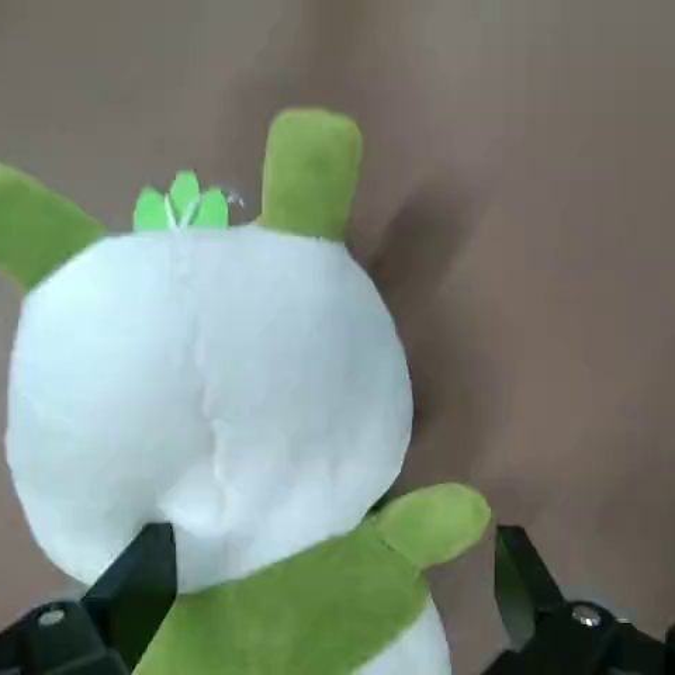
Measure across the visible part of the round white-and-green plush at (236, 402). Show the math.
True span ≈ 12.3 cm
Opposite edges: (14, 478), (401, 347)
Span in the image = √((401 − 14)² + (478 − 347)²) = 409 px
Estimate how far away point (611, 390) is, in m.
0.24
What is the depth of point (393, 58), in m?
0.26
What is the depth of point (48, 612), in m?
0.10
